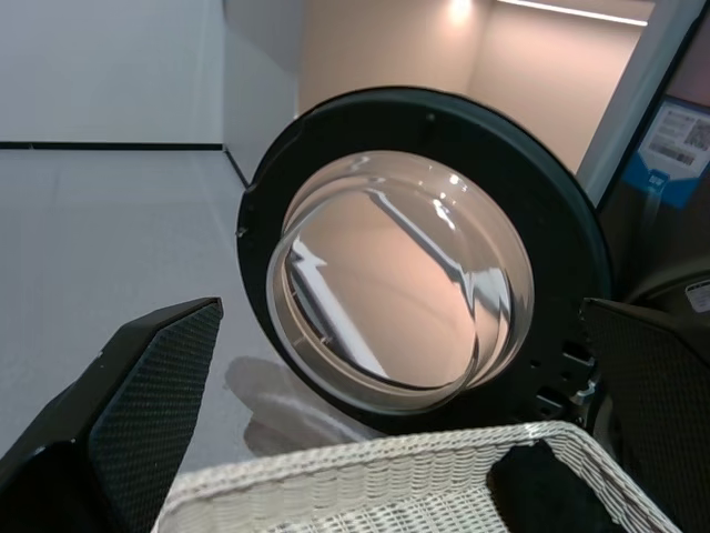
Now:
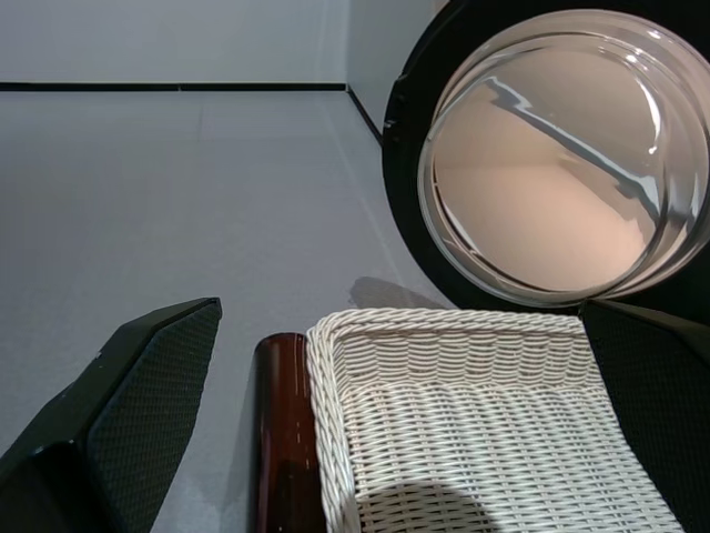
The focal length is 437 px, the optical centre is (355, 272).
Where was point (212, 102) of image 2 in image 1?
[72, 164]
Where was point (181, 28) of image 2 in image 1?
[32, 85]
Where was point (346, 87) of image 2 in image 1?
[223, 147]
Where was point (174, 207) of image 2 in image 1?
[21, 291]
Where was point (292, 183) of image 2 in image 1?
[162, 256]
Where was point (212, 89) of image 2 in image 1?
[73, 148]
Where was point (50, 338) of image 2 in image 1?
out of view
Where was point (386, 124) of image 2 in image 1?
[238, 233]
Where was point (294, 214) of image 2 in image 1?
[164, 291]
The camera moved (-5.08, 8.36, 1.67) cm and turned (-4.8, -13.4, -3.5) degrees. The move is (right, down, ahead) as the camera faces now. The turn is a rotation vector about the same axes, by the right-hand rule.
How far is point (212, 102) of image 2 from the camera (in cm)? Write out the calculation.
In image 1: (72, 164)
Lens distortion: small
Without the rotation = (72, 164) rotated by (4.8, 13.4, 3.5) degrees = (202, 126)
Shift in y = 126 - 102 = 24 px
Pixels from centre = 126 - 272 = -146 px
Depth = (focal length * move down - pixels from centre * move ahead) / shift = (437 * 8.36 - (-146) * 1.67) / 24 = (3653.32 - (-243.82)) / 24 = 3897.14 / 24 = 162.4 cm
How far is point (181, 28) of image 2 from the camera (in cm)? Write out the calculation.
In image 1: (32, 85)
Lens distortion: too large to triangulate
Estimated depth ≈ 160.7 cm
